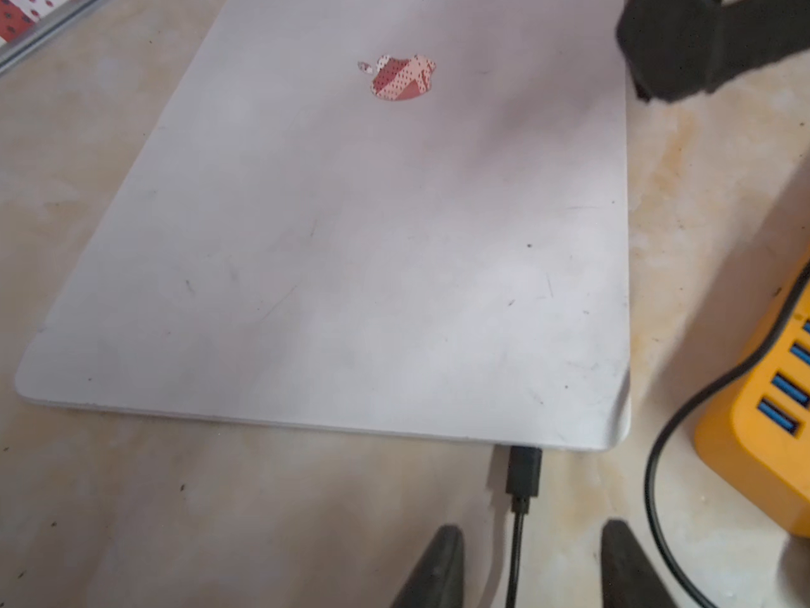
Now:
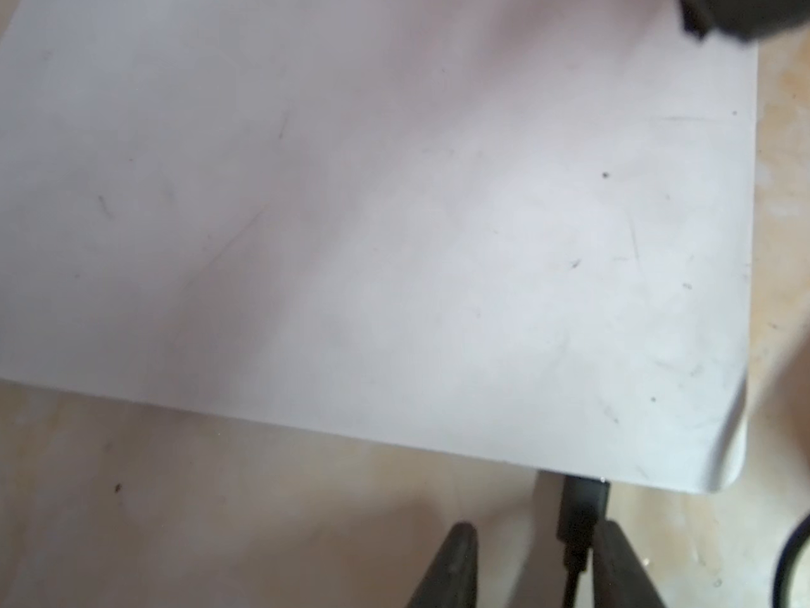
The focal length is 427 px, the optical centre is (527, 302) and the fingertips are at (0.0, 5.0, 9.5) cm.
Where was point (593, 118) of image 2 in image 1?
[521, 211]
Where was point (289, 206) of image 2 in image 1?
[316, 278]
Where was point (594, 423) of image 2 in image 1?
[526, 405]
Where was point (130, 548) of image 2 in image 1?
[190, 532]
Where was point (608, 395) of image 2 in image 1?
[535, 386]
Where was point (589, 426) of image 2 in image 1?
[523, 408]
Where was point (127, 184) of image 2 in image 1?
[205, 271]
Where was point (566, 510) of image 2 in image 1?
[511, 470]
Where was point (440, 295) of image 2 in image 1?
[419, 329]
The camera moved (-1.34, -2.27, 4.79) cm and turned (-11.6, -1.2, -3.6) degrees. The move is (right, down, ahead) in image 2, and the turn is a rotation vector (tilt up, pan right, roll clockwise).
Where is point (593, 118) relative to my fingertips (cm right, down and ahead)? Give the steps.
Match in image 1: (521, 211)
Lens distortion: small
Without the rotation = (521, 211) rotated by (11.6, 1.2, 3.6) degrees = (539, 115)
Parallax in x = 539 - 593 = -54 px
Pixels from centre = 539 - 527 = 12 px
Depth = (focal length · move right - pixels from centre · move ahead) / parallax = (427 · (-1.34) - 12 · 4.79) / (-54) = (-572.18 - 57.48) / (-54) = -629.66 / (-54) = 11.7 cm
Right of the camera ≈ 1.8 cm
Down from the camera ≈ -4.7 cm
Offset = (right, down, depth) - fingertips = (1.8, -4.7, 11.7) - (0.0, 5.0, 9.5) = (1.8, -9.7, 2.2) cm
Is that point where the fingertips would close? no
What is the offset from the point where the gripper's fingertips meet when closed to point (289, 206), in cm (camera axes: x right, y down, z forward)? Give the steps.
Match in image 1: (316, 278)
Lens distortion: small
Without the rotation = (316, 278) rotated by (11.6, 1.2, 3.6) degrees = (324, 176)
Parallax in x = 324 - 289 = 35 px
Pixels from centre = 324 - 527 = -203 px
Depth = (focal length · move right - pixels from centre · move ahead) / parallax = (427 · (-1.34) - (-203) · 4.79) / 35 = (-572.18 - (-972.37)) / 35 = 400.19 / 35 = 11.4 cm
Right of the camera ≈ -6.4 cm
Down from the camera ≈ -2.4 cm
Offset = (right, down, depth) - fingertips = (-6.4, -2.4, 11.4) - (0.0, 5.0, 9.5) = (-6.4, -7.4, 1.9) cm
Is that point where the fingertips would close? no
